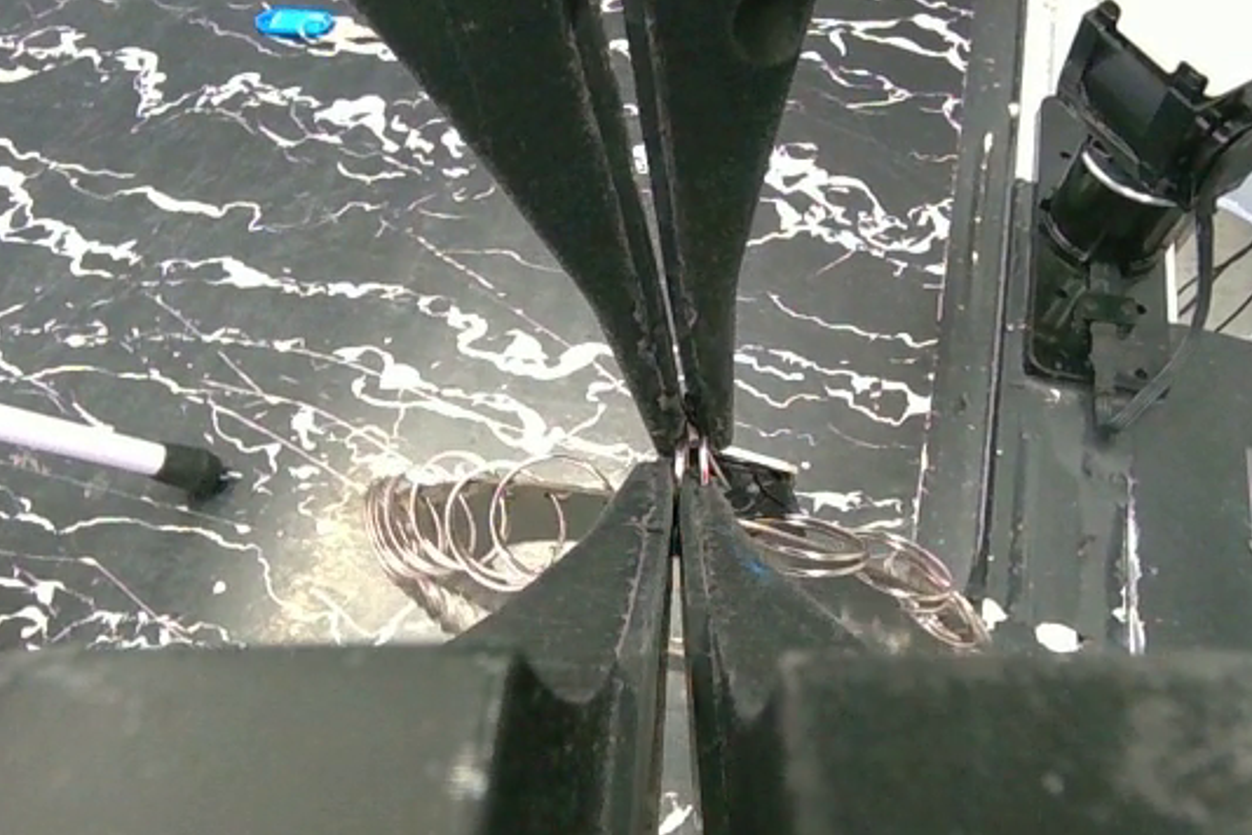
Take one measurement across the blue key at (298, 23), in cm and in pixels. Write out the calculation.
True size: about 4.9 cm
Endpoints: (256, 23), (334, 23)
Size in pixels = 334 - 256 = 78 px
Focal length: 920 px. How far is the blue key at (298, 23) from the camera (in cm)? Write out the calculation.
Depth = focal length * true size / size in pixels = 920 * 4.9 / 78 = 57.8 cm
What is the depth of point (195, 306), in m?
0.467
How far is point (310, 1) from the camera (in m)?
0.590
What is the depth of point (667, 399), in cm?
13.7
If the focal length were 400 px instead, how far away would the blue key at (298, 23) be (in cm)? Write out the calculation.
Depth = focal length * true size / size in pixels = 400 * 4.9 / 78 = 25.1 cm
